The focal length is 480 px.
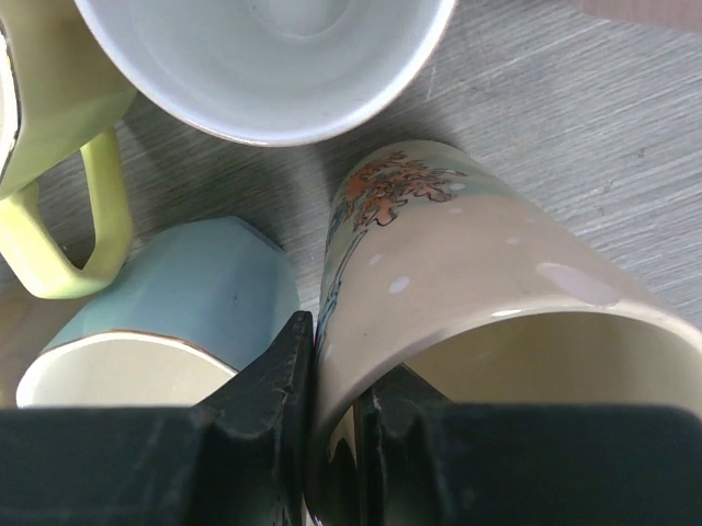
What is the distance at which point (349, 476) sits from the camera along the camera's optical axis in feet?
0.300

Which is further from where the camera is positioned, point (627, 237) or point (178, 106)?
point (627, 237)

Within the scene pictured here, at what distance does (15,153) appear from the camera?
103mm

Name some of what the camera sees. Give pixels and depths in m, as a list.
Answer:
- light blue cup [180,312]: 0.136 m
- lime cup [49,122]: 0.111 m

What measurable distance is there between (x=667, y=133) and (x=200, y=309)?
0.214 meters

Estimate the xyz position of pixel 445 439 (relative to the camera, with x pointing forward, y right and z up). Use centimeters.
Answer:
(3.5, 0.7, -1.3)

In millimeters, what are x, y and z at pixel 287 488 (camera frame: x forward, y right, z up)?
(68, -9, -33)

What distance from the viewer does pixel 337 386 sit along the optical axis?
0.087 metres

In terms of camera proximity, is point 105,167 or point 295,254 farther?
point 295,254

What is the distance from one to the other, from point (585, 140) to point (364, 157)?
0.327 ft

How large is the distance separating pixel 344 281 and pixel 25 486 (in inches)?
3.39

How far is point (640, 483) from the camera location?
1.22 inches

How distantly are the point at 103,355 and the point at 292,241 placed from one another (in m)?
0.117

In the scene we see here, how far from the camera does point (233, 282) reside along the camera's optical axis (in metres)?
0.163

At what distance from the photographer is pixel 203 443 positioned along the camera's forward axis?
3.6 centimetres

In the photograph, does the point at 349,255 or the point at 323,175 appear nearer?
the point at 349,255

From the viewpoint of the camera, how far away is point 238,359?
0.133 metres

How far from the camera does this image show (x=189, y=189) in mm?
224
